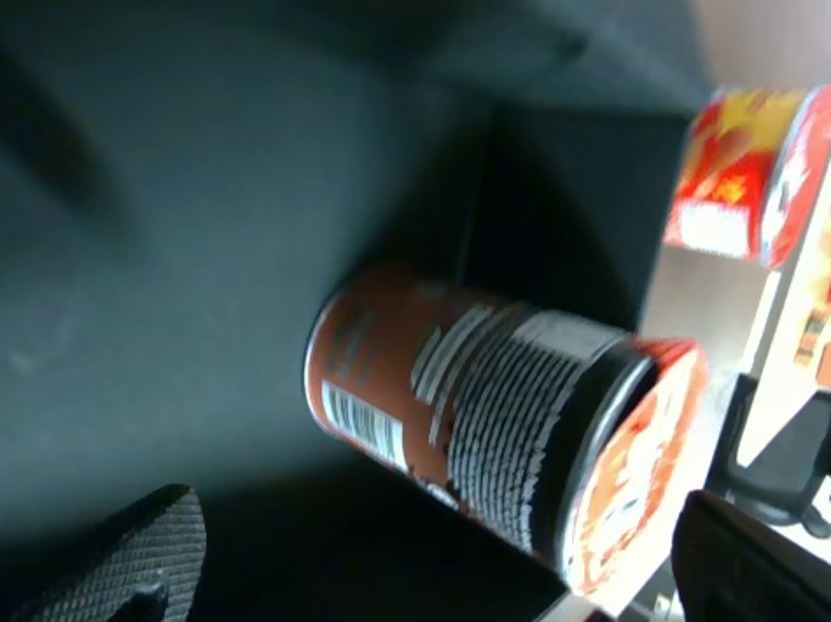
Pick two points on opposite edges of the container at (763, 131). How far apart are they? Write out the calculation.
Real size ≈ 6.4 cm
Edge pixels: (730, 256), (774, 90)
Apparent size = sqrt((774 - 730)^2 + (256 - 90)^2) = 172 px
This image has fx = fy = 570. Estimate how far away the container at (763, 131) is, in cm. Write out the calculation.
Depth = focal length * real size / apparent size = 570 * 6.4 / 172 = 21.2 cm
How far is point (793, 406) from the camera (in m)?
1.425
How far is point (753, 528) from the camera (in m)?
0.076
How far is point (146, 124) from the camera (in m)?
0.129
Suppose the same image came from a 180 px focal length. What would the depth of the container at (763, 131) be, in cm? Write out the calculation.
Depth = focal length * real size / apparent size = 180 * 6.4 / 172 = 6.7 cm
